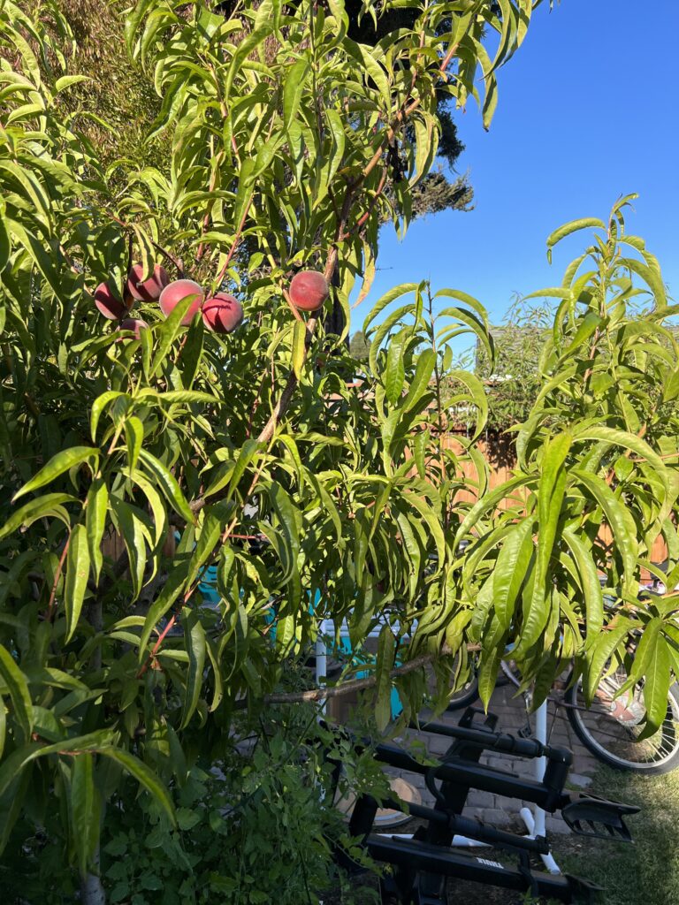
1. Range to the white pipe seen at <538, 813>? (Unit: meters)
2.555 m
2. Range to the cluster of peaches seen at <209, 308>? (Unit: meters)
1.230 m
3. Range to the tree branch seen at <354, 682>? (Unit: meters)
1.393 m
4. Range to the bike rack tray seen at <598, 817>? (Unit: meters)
2.219 m
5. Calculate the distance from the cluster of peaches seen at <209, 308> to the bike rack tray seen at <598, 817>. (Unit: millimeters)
1739 mm
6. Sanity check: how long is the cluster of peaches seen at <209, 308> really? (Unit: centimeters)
33.4 cm
